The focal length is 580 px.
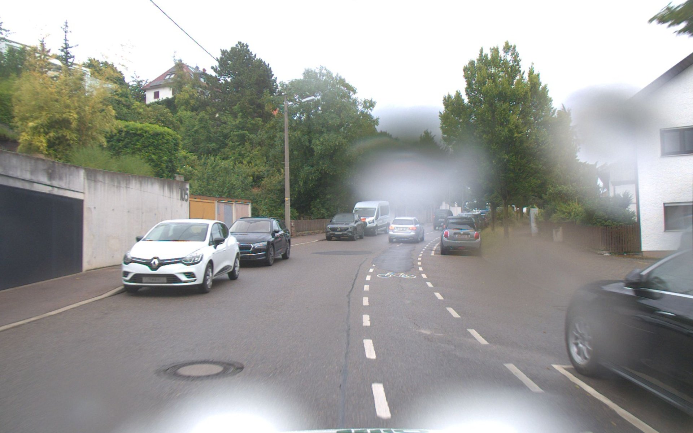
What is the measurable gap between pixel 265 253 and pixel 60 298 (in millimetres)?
7431

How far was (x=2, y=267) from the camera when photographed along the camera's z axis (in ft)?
39.4

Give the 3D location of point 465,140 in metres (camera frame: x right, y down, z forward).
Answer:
(4.95, -3.02, 25.40)

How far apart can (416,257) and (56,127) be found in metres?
13.9

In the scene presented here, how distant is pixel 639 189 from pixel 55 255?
1990cm

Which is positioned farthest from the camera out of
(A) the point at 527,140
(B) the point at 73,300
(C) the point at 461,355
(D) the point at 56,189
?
(A) the point at 527,140

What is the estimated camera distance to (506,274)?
17591mm

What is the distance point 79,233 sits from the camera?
49.9 feet

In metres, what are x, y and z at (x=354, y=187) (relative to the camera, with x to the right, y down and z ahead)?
(0.15, -1.99, 46.84)

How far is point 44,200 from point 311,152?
36311 millimetres

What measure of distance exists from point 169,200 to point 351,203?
98.4ft

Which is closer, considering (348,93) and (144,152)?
(144,152)

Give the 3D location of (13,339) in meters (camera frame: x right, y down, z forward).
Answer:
(-4.52, 1.60, 7.78)

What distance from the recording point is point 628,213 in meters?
28.3

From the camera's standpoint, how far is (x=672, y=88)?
21867 millimetres

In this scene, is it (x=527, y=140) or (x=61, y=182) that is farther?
(x=527, y=140)

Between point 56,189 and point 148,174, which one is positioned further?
point 148,174

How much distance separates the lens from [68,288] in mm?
12701

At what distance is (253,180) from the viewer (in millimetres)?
56675

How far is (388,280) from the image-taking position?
15525 millimetres

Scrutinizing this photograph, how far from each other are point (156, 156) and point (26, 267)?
10.2 m

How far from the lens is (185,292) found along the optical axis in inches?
457

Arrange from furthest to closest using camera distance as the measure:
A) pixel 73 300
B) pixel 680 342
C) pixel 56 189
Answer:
pixel 56 189 > pixel 73 300 > pixel 680 342
